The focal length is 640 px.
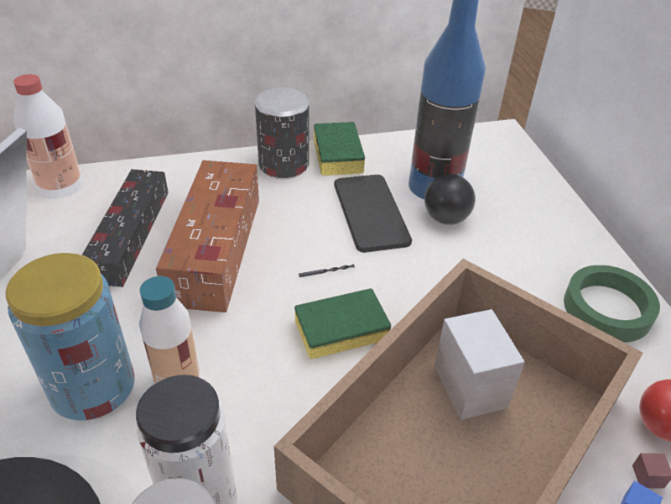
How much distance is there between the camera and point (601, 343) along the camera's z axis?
0.625m

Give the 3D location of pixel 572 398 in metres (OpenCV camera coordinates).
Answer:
(0.243, 0.150, 0.657)

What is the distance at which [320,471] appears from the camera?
51.2 cm

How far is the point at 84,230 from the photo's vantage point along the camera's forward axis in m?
0.830

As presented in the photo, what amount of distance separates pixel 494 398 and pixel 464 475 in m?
0.080

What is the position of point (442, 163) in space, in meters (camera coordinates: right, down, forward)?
(0.142, -0.118, 0.851)

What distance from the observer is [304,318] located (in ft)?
2.287

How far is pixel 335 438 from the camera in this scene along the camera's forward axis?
0.608 meters

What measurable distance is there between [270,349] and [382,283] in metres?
0.165

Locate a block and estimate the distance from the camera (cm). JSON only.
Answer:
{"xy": [477, 364], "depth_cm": 59.0}

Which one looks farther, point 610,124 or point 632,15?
point 610,124

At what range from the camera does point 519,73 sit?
3.021 metres

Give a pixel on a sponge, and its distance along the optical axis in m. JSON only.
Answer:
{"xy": [341, 322], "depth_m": 0.694}

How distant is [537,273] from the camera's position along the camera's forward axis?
796 mm

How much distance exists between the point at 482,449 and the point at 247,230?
0.391 m

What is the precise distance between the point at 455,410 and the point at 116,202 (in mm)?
488

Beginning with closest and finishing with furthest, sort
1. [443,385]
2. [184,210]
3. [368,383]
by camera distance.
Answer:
[368,383] → [443,385] → [184,210]

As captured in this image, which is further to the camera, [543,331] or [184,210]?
[184,210]

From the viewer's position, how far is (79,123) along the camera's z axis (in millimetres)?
972
